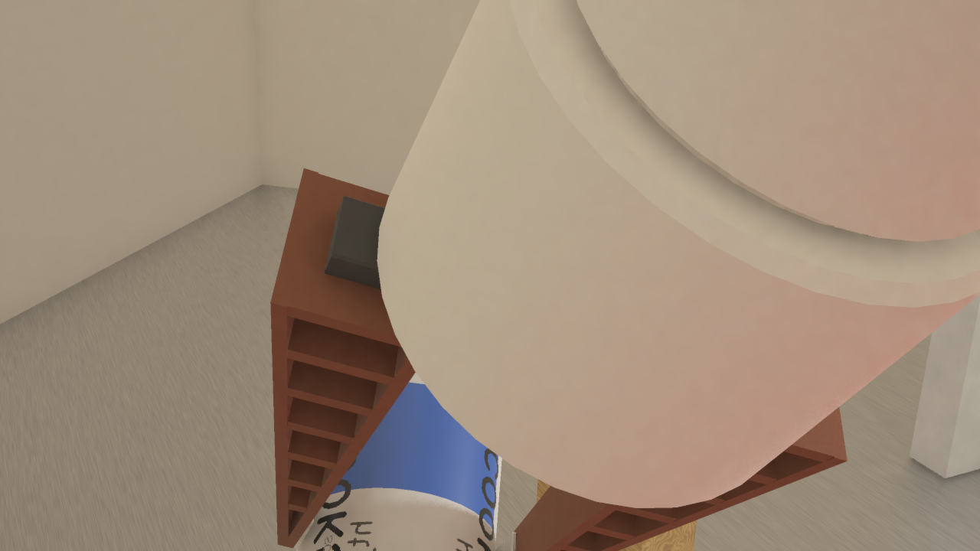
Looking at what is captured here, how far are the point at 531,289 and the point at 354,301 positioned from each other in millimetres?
51

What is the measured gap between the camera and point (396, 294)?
17.5 cm

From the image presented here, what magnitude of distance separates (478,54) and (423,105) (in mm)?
3849

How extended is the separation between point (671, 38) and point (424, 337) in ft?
0.22

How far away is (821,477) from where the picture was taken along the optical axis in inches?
89.59

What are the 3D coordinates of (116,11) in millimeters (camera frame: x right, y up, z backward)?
(-1100, 780, -3227)

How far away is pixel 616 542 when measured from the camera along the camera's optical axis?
0.26m

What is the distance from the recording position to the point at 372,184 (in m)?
4.11

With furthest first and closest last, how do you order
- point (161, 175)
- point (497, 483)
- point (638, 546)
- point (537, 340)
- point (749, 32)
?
1. point (161, 175)
2. point (638, 546)
3. point (497, 483)
4. point (537, 340)
5. point (749, 32)

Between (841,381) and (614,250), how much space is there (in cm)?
4.0

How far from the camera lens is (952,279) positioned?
13.5 cm

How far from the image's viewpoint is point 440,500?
0.907 ft

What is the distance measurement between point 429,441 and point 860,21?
19.6cm

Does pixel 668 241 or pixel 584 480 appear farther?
pixel 584 480

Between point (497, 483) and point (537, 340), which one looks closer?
point (537, 340)

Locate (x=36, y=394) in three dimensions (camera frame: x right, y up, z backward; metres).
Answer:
(-1.050, -0.276, -2.534)

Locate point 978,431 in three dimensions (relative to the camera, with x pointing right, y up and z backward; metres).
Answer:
(1.016, -0.324, -2.277)

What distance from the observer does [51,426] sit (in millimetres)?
2393

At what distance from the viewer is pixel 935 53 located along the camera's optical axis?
0.354 ft

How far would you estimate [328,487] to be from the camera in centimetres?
24.6

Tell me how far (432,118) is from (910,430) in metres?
2.54

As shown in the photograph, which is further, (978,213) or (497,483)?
(497,483)

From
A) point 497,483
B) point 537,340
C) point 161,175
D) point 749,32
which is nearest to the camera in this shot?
point 749,32
